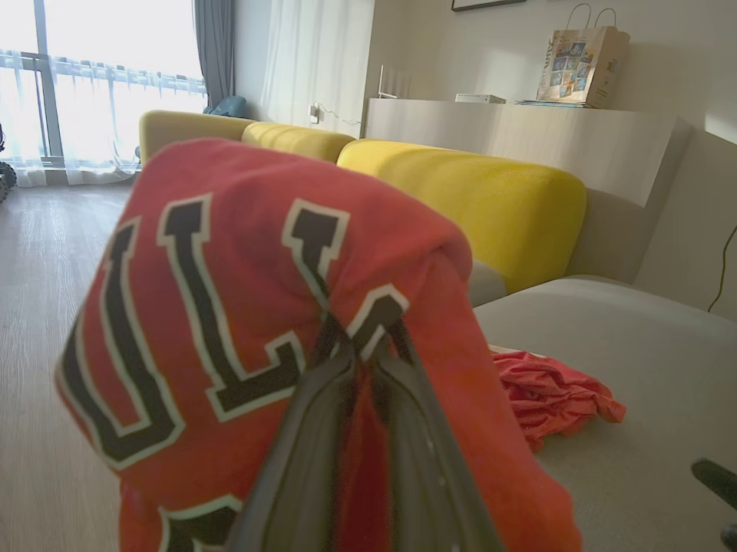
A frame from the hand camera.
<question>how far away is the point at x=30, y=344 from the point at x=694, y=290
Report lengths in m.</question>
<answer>2.14</answer>
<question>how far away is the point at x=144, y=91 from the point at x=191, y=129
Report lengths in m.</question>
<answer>1.14</answer>
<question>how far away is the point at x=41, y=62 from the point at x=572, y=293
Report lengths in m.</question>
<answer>3.83</answer>
